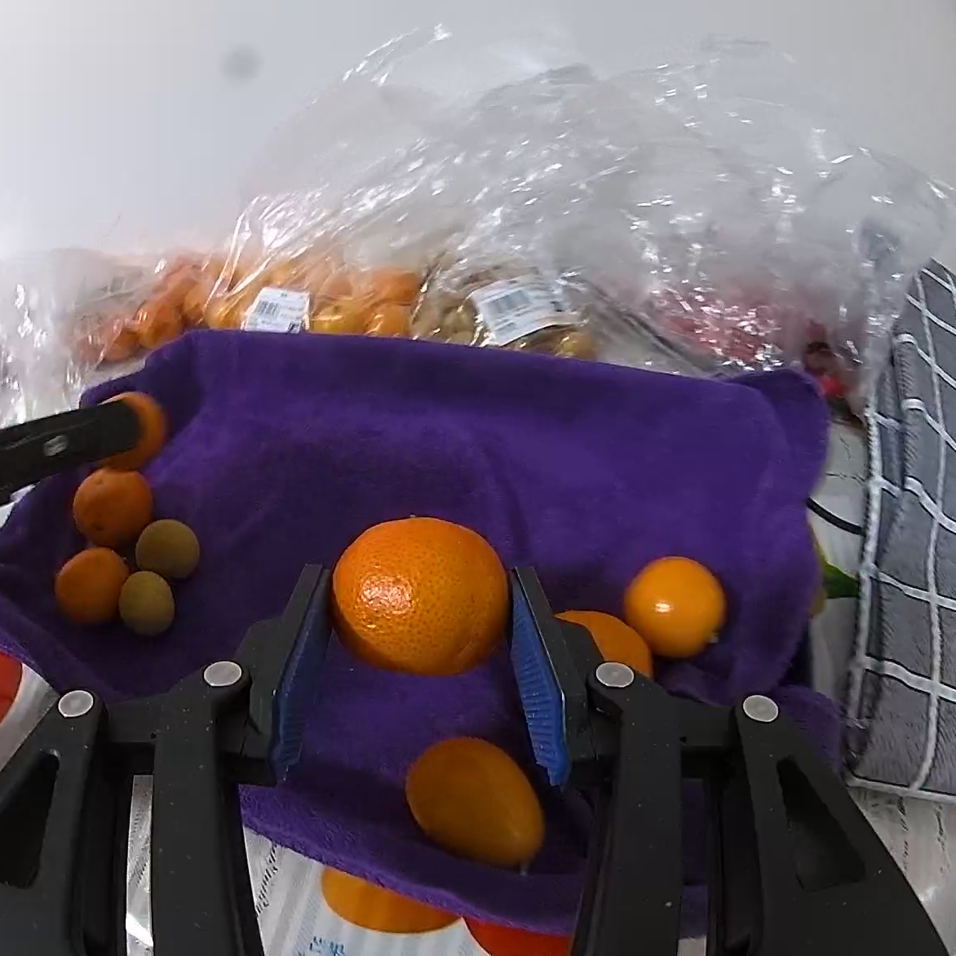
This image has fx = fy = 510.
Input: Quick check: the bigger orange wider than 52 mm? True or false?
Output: False.
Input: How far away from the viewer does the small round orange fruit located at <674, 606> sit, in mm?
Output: 135
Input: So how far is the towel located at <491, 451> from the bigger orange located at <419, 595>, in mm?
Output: 136
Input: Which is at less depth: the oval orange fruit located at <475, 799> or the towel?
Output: oval orange fruit
